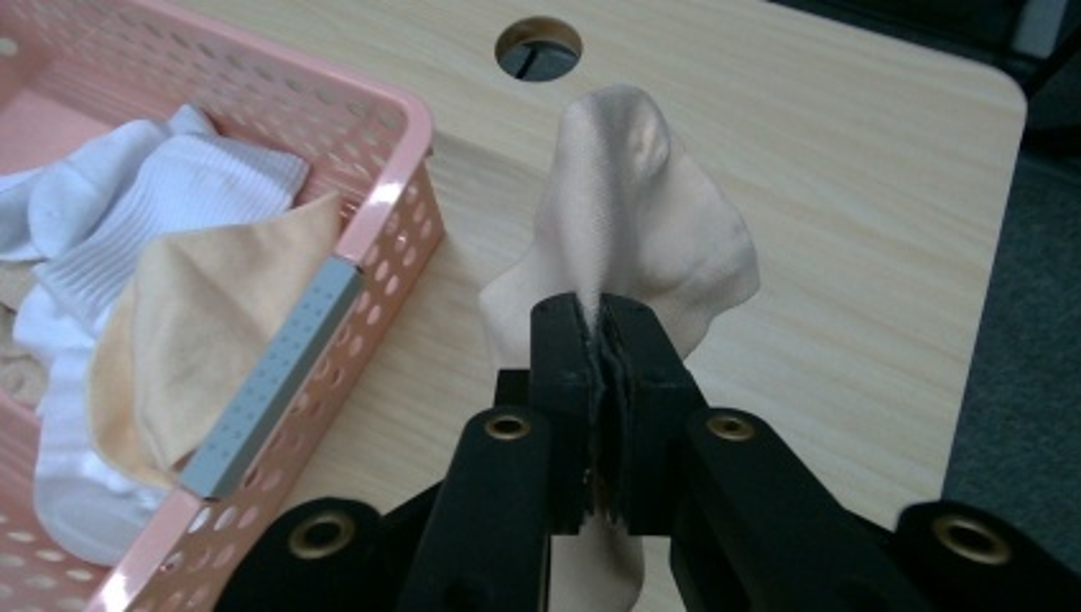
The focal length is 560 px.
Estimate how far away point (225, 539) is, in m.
0.197
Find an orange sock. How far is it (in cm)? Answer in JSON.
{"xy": [192, 345], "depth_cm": 19.7}
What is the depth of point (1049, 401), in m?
0.860
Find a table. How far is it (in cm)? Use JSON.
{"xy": [865, 202], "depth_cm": 26.9}
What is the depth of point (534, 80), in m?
0.314
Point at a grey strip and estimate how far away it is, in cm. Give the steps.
Pixel: (274, 371)
Opposite edges: (197, 496), (353, 263)
Apparent size = √((353 - 197)² + (496 - 263)²) = 280 px
Real size ≈ 7.9 cm
Depth = focal length × real size / apparent size = 560 × 7.9 / 280 = 15.8 cm
